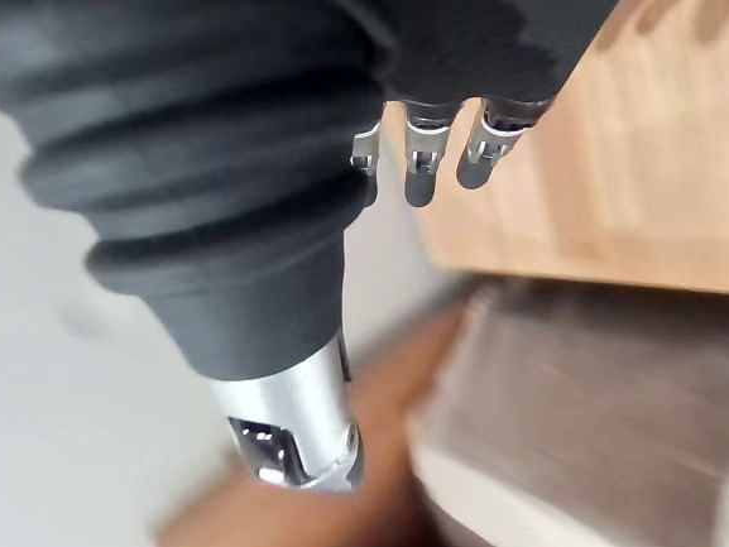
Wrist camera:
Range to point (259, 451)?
roughly 3.0 inches
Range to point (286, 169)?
roughly 2.0 inches
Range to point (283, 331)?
roughly 2.4 inches
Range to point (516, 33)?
roughly 2.6 inches
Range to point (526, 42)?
roughly 2.8 inches
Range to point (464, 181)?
roughly 7.4 inches
